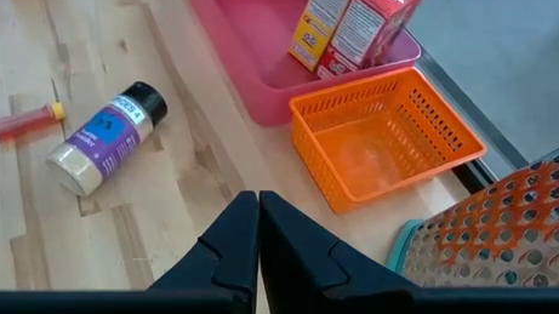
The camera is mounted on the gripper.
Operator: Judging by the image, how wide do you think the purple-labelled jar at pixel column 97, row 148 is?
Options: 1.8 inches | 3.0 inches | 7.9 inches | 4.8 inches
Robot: 1.8 inches
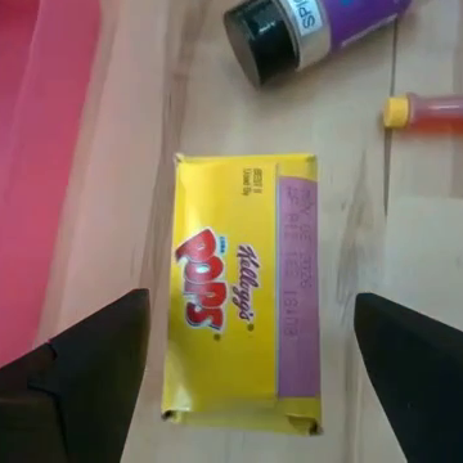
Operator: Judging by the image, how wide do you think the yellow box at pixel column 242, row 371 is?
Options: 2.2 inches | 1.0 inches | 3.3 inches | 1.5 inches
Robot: 1.5 inches
